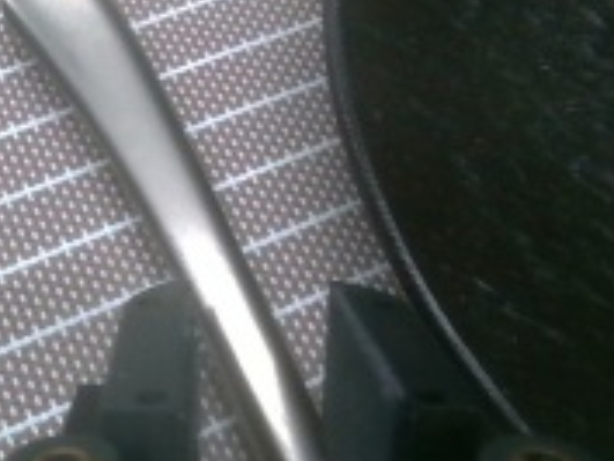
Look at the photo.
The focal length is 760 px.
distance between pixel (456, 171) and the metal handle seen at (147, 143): 5.0 cm
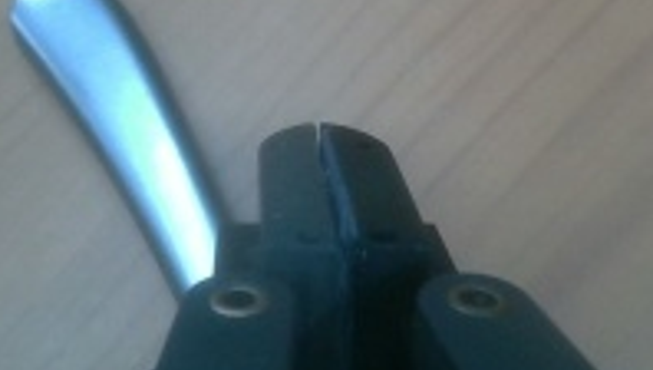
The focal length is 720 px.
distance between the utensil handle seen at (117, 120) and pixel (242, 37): 2.7 cm
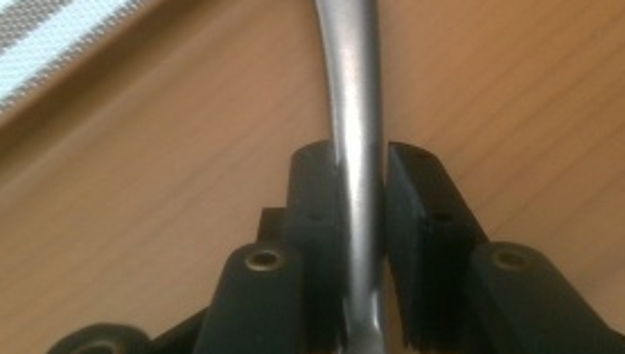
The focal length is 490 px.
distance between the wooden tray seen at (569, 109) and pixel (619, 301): 5.0 cm
